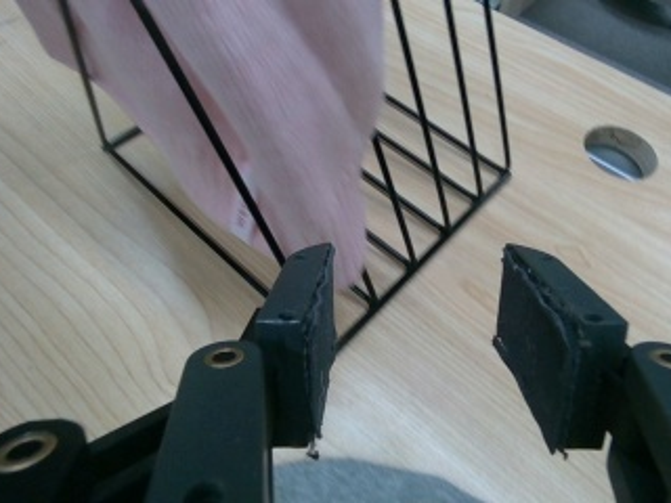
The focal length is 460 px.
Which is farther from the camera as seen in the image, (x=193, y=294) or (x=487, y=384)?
(x=193, y=294)

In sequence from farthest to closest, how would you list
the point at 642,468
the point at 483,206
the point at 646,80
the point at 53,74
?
the point at 646,80 → the point at 53,74 → the point at 483,206 → the point at 642,468

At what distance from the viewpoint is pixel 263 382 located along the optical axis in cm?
6.6

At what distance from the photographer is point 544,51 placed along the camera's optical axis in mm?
346

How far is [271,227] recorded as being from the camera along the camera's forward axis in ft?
0.58

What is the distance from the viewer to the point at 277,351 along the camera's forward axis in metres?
0.07

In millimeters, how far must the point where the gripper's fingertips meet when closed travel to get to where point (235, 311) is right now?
139

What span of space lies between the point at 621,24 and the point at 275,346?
5.804 feet

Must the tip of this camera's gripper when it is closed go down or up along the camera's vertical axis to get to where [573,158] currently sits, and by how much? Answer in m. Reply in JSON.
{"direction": "up", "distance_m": 0.068}

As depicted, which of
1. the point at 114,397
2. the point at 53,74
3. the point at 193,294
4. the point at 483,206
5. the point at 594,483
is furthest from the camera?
the point at 53,74

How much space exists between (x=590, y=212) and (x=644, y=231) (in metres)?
0.03

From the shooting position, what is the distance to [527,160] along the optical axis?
0.28 m

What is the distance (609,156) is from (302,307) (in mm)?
301

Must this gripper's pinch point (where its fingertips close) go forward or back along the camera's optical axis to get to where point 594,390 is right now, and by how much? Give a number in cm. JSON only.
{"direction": "back", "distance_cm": 4.2}

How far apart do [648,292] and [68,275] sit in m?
0.31

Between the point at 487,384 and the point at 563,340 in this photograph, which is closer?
the point at 563,340

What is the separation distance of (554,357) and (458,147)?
0.769 feet

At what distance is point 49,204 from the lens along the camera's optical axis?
266mm

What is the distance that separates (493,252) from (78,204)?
0.23 m

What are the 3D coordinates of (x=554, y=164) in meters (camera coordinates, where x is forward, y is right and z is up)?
(0.282, 0.142, 0.056)

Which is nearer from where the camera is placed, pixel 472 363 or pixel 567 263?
pixel 472 363

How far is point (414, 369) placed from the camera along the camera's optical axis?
8.39 inches

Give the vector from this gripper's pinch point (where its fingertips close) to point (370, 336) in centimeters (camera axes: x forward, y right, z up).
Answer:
(11.1, -0.2, -3.5)

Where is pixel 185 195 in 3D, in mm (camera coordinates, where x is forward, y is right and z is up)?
(269, -84, 32)

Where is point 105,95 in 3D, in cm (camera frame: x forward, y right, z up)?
(31.3, -14.9, 10.3)

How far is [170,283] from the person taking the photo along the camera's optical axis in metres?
0.24

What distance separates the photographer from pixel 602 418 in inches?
2.76
